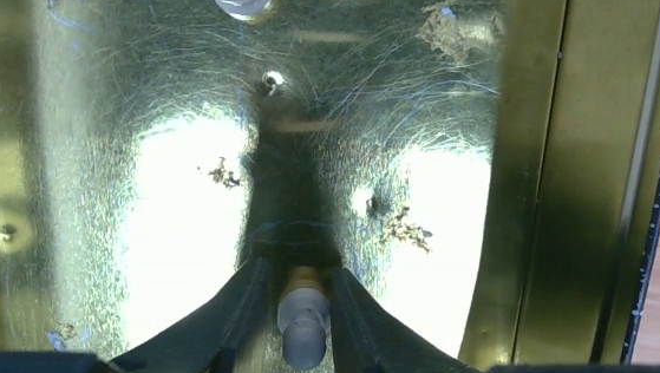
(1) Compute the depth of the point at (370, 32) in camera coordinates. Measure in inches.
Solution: 5.5 inches
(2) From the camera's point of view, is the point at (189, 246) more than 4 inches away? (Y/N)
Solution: Y
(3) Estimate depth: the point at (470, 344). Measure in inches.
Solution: 6.2 inches
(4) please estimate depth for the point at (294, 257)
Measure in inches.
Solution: 6.0 inches
